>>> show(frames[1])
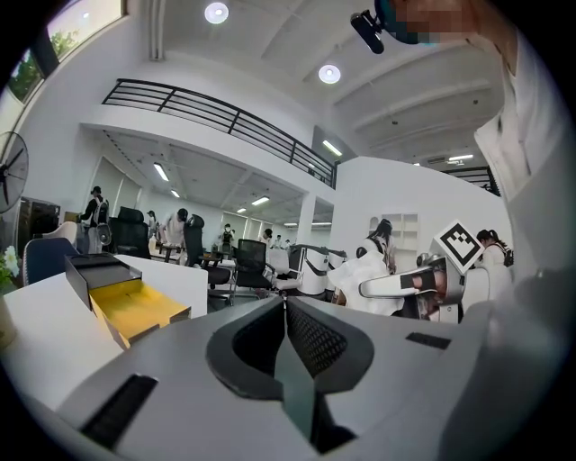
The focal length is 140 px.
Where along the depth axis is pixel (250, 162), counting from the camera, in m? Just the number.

2.35

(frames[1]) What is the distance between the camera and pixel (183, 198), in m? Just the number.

4.81

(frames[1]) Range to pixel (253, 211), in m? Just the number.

5.42

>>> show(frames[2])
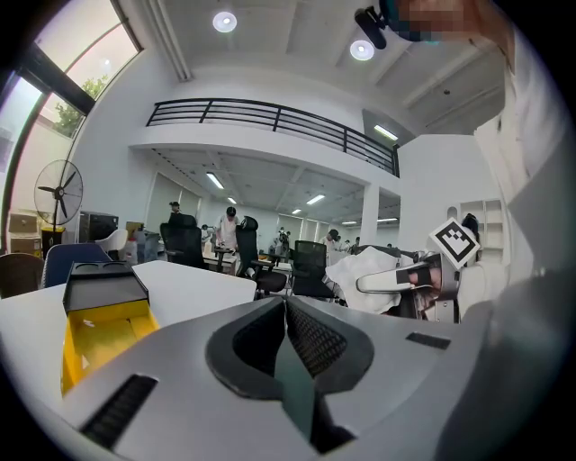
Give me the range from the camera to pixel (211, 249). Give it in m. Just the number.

2.02

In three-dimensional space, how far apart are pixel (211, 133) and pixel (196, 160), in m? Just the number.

1.40

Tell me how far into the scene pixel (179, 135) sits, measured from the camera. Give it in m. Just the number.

1.82

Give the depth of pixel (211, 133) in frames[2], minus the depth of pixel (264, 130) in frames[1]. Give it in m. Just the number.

-0.68

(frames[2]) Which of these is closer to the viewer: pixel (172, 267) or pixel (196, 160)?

pixel (172, 267)

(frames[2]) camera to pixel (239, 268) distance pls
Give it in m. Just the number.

1.39

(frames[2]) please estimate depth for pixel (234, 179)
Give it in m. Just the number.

3.99

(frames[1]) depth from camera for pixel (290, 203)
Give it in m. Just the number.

4.77

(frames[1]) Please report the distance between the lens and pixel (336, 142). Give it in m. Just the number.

4.21

